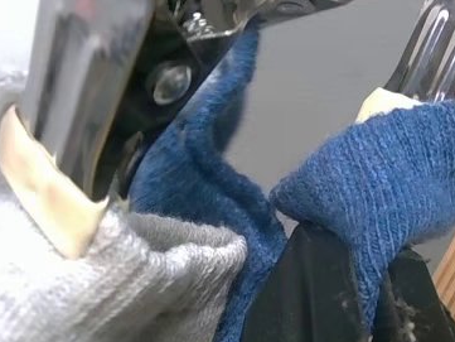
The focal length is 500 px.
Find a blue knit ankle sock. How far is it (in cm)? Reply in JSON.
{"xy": [393, 181], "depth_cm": 7.7}
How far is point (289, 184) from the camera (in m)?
0.09
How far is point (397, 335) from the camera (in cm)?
6.6
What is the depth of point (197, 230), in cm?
8.2
